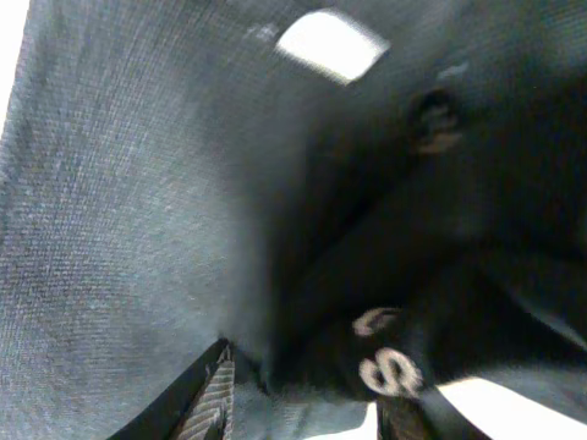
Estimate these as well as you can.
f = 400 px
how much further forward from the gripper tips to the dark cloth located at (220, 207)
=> 0.023 m
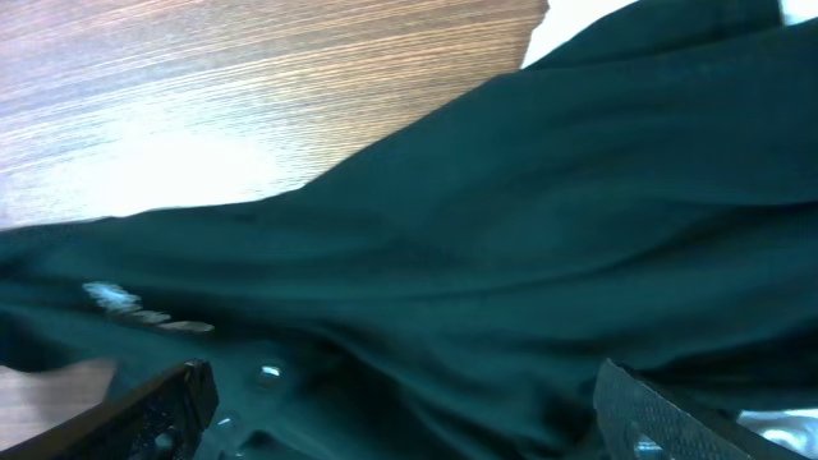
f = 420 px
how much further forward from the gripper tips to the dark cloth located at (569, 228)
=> 0.145 m
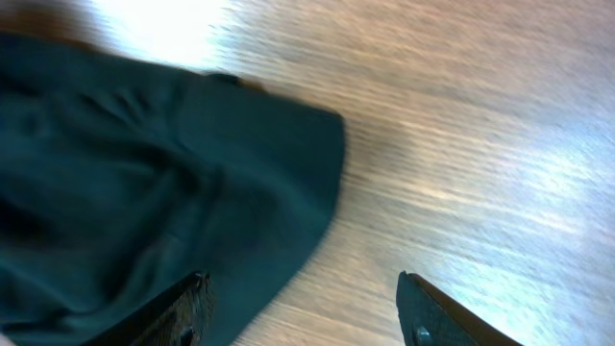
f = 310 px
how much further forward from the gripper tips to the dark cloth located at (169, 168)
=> 0.084 m
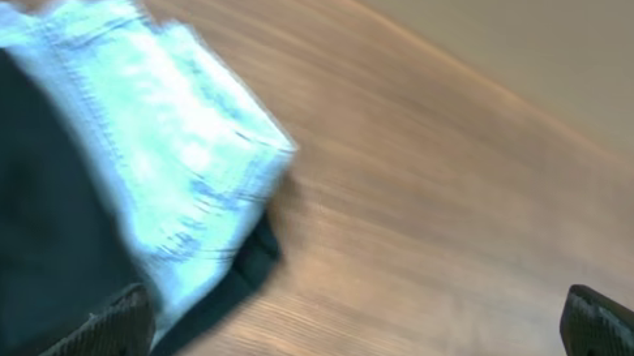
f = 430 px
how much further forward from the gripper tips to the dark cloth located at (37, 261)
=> 0.125 m
